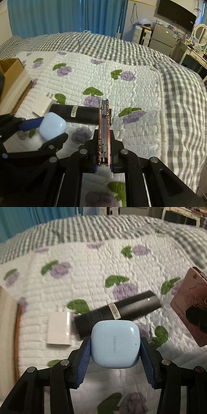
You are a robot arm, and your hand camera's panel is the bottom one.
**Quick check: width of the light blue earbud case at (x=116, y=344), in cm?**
About 4.6 cm, judging by the image.

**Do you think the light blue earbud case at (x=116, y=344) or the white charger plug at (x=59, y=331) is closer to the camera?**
It looks like the light blue earbud case is nearer.

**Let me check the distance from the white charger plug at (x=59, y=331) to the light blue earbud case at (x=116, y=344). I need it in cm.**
It comes to 10.8 cm.

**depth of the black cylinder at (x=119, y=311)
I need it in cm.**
Around 18.8 cm.

